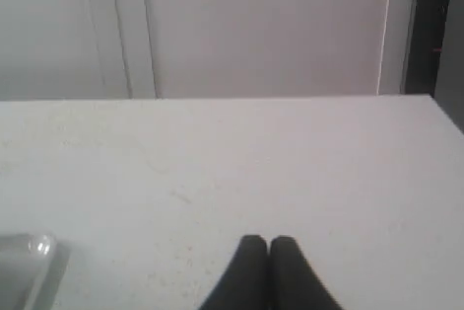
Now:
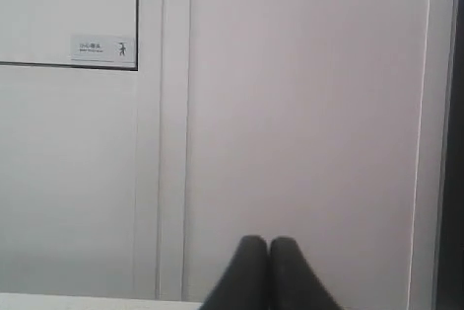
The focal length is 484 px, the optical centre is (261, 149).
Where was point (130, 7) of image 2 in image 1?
out of view
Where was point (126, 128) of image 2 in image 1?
out of view
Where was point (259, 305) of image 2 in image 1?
on the gripper
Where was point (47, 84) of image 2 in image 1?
out of view
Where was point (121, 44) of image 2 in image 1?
out of view
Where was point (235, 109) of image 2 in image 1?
out of view
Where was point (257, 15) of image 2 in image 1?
out of view
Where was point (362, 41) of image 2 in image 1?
out of view
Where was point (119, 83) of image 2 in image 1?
out of view
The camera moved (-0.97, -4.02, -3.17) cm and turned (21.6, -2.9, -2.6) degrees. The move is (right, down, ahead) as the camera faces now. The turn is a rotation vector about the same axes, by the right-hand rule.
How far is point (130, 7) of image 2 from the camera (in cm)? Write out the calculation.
Match in image 1: out of view, so can't triangulate
Depth ≈ 107.2 cm
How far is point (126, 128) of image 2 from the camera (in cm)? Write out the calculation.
Match in image 1: out of view, so can't triangulate
Depth ≈ 107.3 cm
